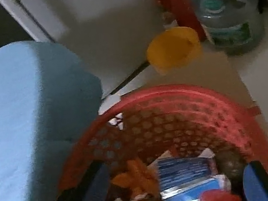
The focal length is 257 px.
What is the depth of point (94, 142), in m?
0.308
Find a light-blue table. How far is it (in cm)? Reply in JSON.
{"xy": [11, 103], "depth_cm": 34.7}
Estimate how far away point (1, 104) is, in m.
0.366
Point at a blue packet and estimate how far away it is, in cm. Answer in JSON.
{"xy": [190, 177], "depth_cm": 25.8}
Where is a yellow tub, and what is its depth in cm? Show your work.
Pixel: (173, 49)
Endpoints: (149, 63), (197, 33)
Span in the image = √((197 − 149)² + (63 − 33)²) = 57 px
True span ≈ 19.6 cm
Distance from the camera = focal length × true span / span in the image = 257 × 19.6 / 57 = 88.4 cm
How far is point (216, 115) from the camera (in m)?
0.279
